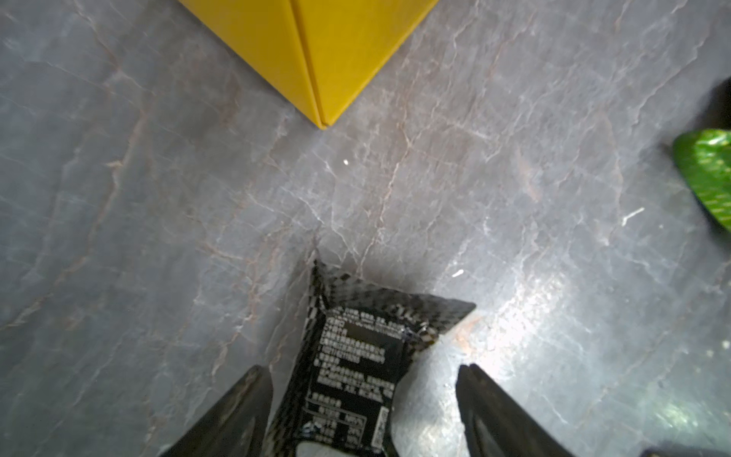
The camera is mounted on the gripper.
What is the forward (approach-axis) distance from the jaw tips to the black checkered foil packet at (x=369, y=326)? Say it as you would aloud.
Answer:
One centimetre.
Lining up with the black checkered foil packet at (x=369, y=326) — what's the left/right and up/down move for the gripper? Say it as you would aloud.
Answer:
Right: zero centimetres; up: one centimetre.
